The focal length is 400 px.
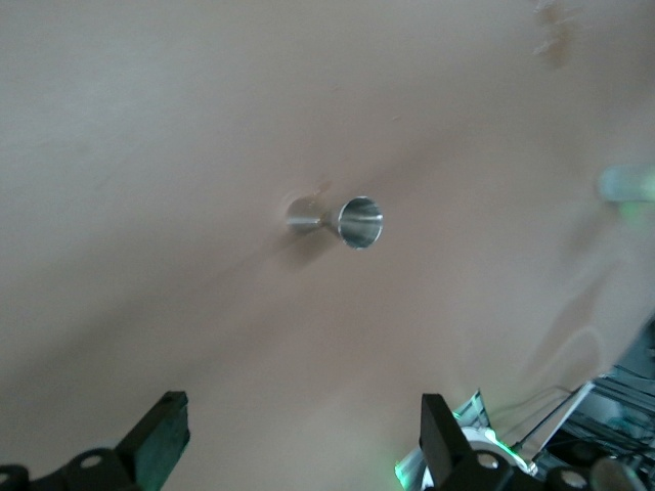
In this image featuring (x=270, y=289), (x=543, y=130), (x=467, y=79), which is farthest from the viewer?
(x=543, y=130)

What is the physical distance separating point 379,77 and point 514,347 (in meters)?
0.521

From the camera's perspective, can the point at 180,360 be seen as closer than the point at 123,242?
No

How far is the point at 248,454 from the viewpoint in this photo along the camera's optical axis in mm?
456

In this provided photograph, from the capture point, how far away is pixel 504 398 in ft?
2.327

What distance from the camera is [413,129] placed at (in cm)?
51.8

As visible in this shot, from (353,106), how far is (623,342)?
2.983ft

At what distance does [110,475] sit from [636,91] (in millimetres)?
1052

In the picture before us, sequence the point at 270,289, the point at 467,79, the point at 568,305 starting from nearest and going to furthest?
the point at 270,289
the point at 467,79
the point at 568,305

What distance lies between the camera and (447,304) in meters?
0.598

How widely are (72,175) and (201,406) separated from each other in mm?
258

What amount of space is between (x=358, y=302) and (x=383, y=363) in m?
0.104

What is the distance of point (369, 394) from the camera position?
540 mm

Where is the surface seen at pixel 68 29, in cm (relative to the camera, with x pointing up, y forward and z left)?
(17.8, 31.8, 21.2)

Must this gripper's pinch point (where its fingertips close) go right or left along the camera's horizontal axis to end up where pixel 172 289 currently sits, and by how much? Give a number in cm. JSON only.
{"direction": "left", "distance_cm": 14.5}

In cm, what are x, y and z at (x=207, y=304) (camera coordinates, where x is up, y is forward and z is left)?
(-5.6, 40.8, 12.7)

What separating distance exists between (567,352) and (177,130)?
829 millimetres

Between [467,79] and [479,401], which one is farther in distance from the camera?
[479,401]

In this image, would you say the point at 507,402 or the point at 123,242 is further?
the point at 507,402

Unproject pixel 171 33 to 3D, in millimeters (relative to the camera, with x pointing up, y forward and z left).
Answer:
(196, 356, 144)

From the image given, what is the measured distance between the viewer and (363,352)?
0.525 meters

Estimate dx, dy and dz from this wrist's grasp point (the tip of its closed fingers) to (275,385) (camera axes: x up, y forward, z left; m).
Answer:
(-0.095, 0.298, 0.054)

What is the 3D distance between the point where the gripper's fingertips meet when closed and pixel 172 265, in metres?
0.267

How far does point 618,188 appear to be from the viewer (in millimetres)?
756

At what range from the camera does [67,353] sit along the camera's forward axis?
13.69 inches

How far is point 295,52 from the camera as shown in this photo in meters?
0.419

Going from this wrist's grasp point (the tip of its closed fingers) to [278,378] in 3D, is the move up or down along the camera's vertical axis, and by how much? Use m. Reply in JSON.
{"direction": "down", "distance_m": 0.089}
